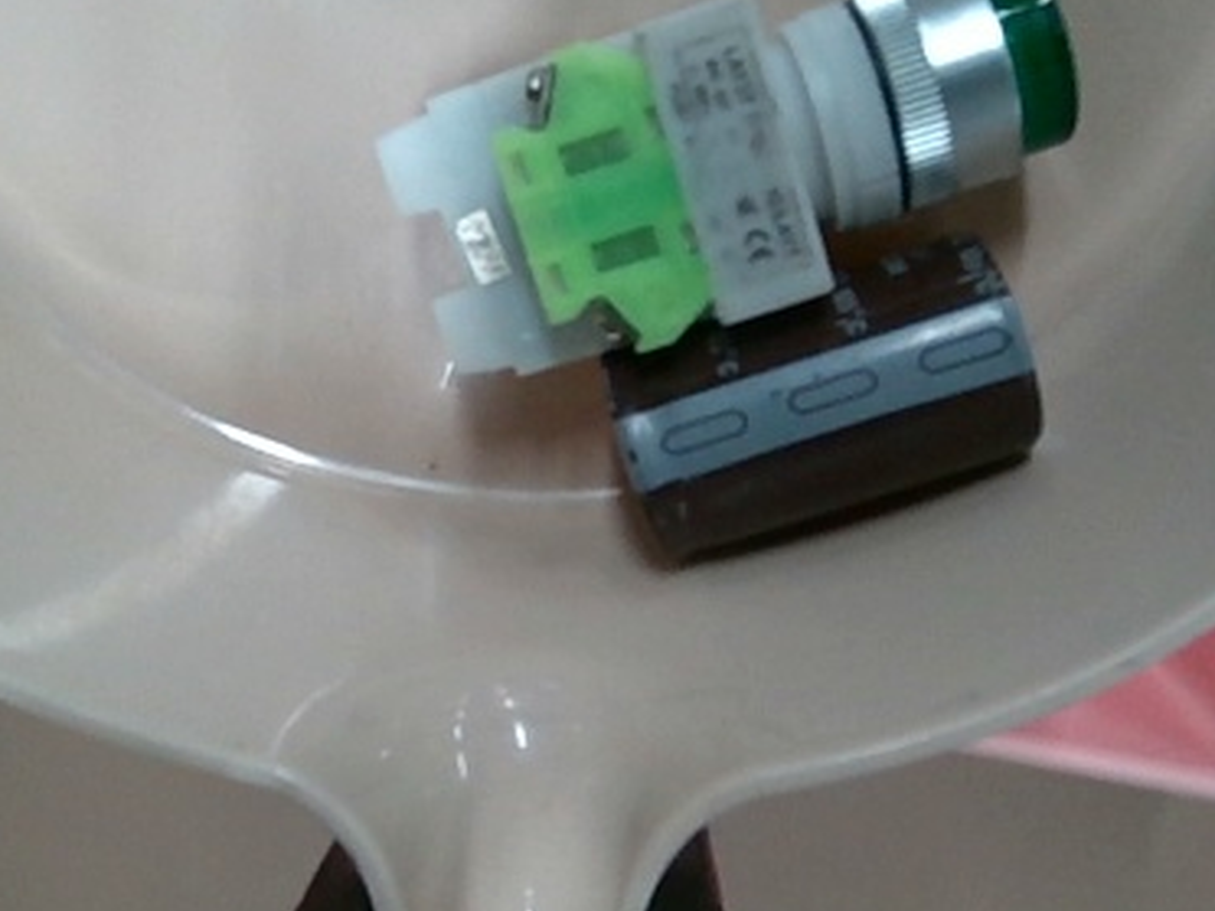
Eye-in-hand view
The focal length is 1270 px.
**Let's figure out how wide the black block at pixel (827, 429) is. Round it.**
3 cm

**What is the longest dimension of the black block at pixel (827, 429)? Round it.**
6 cm

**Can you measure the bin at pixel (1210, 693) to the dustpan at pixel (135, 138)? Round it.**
30 cm

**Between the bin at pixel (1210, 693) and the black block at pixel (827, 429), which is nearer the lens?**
the black block

